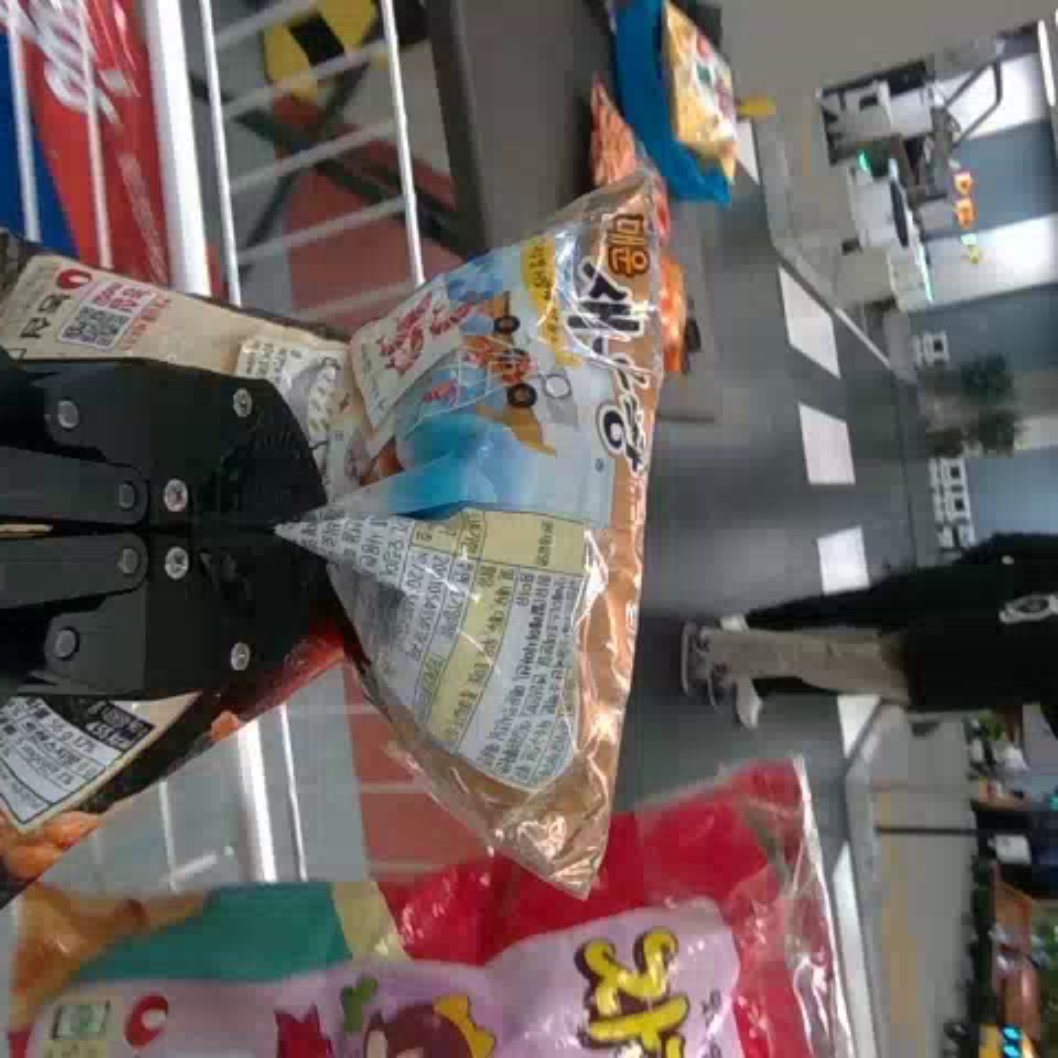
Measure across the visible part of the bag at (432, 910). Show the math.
Physical size ≈ 21.9 cm
Opposite edges: (23, 910), (827, 910)
Size in pixels = 827 - 23 = 804 px
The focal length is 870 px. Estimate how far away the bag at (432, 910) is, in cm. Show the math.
Distance from the camera = focal length * physical size / size in pixels = 870 * 21.9 / 804 = 23.7 cm
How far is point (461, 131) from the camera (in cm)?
87.0
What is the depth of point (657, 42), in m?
1.213
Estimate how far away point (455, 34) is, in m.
0.869
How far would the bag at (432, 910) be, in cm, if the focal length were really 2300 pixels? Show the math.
Distance from the camera = focal length * physical size / size in pixels = 2300 * 21.9 / 804 = 62.6 cm
